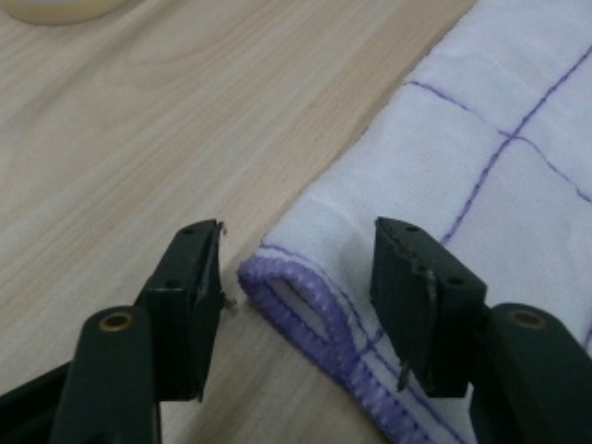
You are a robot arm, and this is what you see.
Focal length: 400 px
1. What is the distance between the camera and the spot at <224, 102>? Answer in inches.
5.8 inches.
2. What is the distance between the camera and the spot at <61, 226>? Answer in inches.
4.7 inches.
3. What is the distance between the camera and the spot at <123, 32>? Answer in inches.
6.4 inches.
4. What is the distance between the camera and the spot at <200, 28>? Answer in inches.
6.5 inches.
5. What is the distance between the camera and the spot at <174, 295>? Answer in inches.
2.7 inches.
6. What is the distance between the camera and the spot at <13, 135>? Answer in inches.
5.3 inches.
